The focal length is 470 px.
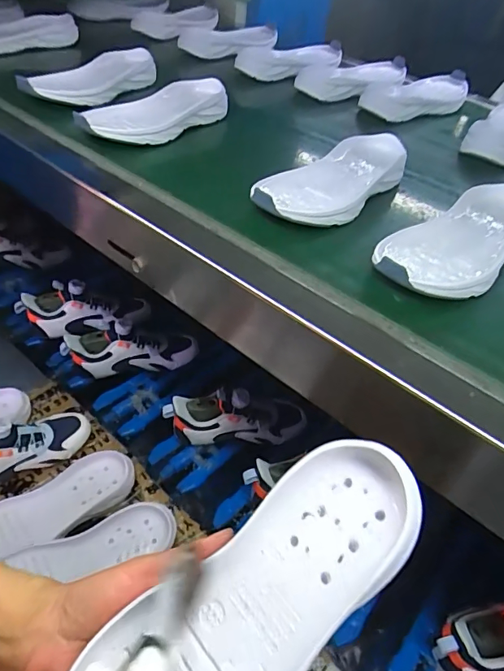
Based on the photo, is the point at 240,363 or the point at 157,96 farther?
the point at 240,363

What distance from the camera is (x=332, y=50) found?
873mm

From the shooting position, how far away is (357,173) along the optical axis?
0.536m

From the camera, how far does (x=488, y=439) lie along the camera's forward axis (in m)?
0.299

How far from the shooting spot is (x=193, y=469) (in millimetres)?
719

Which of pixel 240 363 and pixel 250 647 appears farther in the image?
pixel 240 363

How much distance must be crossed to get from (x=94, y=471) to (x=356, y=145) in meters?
0.534

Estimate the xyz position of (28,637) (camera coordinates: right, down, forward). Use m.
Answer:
(-0.126, 0.170, 0.267)

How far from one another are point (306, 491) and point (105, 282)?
76.8 centimetres

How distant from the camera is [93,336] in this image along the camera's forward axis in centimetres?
78.0

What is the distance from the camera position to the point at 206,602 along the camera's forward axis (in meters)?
0.267

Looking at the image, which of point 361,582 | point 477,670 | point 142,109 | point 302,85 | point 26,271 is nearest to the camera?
point 361,582

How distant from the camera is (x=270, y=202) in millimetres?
449

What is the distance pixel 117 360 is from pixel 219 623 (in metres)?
0.582

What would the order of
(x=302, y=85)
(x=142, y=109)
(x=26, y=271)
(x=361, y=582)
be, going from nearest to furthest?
(x=361, y=582)
(x=142, y=109)
(x=302, y=85)
(x=26, y=271)

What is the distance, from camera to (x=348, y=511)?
274 mm

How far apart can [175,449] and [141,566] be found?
1.492 feet

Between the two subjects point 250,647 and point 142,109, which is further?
point 142,109

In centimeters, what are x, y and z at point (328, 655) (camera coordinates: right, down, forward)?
(8.6, 36.2, 53.4)

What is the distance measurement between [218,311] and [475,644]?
0.555 meters

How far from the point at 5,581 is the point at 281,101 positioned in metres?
0.774

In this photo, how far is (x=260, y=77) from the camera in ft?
2.569

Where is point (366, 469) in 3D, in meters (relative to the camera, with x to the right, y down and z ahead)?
(0.067, 0.079, 0.279)
